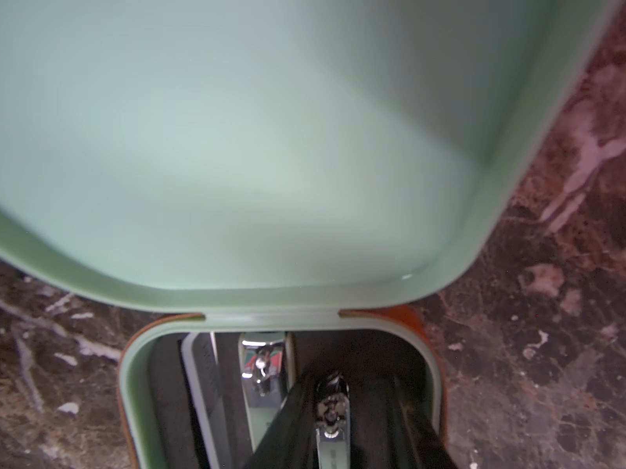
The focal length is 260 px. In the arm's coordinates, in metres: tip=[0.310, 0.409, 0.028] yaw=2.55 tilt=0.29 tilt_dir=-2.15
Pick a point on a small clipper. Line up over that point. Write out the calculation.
Small clipper: pixel (333, 410)
Spot straight below the gripper: (349, 386)
Gap right in the picture ≈ -0.006 m
Gap up in the picture ≈ -0.009 m
Picture right, in the arm's axes = (cos(yaw), sin(yaw)) = (cos(2.55), sin(2.55)) = (-0.830, 0.558)
Picture up, in the arm's axes = (-sin(yaw), cos(yaw)) = (-0.558, -0.830)
Move = gap right * picture right + gap up * picture up = -0.006 * (-0.830, 0.558) + (-0.009) * (-0.558, -0.830) = (0.010, 0.004) m
Target = tip + move = (0.310, 0.409) + (0.010, 0.004) = (0.320, 0.413) m
Distance to move = sqrt(0.010^2 + 0.004^2) = 0.011 m
Lined up before the move (within 0.02 m)? 0.011 < 0.02, so yes
